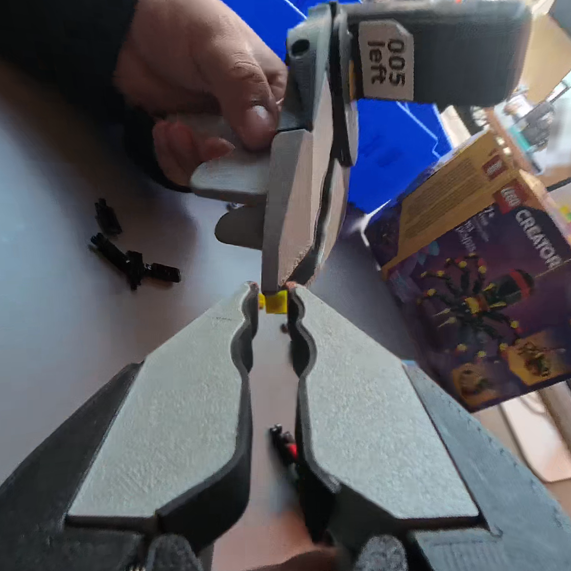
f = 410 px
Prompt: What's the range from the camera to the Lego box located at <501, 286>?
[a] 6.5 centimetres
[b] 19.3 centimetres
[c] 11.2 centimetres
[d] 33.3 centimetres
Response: [d] 33.3 centimetres

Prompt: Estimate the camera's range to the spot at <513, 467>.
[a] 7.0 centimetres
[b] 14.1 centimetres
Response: [a] 7.0 centimetres

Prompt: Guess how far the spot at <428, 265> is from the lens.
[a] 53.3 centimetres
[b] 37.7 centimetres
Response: [b] 37.7 centimetres

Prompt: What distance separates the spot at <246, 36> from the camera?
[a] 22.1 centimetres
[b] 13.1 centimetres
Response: [a] 22.1 centimetres

